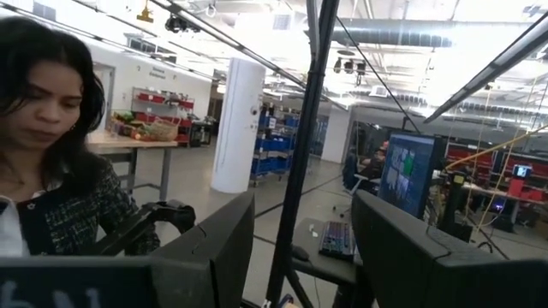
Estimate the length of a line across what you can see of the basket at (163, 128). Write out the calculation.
Actual size: about 31.3 cm
Opposite edges: (149, 129), (177, 129)
Size in the image = 177 - 149 = 28 px
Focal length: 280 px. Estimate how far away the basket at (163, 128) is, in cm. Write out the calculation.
Depth = focal length * actual size / size in the image = 280 * 31.3 / 28 = 313.0 cm
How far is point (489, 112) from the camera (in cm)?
500.4
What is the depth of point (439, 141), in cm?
88.3
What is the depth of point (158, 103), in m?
5.591
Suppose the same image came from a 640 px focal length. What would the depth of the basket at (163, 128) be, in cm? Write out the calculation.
Depth = focal length * actual size / size in the image = 640 * 31.3 / 28 = 715.4 cm
